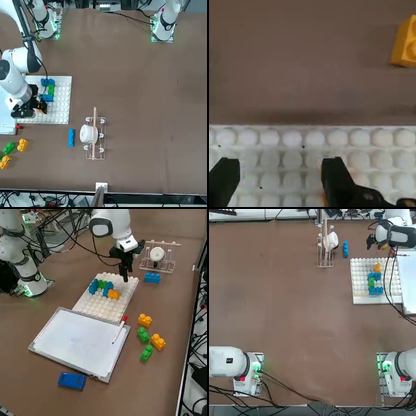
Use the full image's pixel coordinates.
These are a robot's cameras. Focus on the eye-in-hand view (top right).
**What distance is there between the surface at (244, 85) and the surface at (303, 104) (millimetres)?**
99 mm

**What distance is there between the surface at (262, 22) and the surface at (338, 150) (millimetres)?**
227 mm

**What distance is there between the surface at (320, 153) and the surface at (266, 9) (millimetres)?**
236 mm

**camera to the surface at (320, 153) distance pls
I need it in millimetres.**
276 mm

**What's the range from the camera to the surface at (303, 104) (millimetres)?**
304 mm

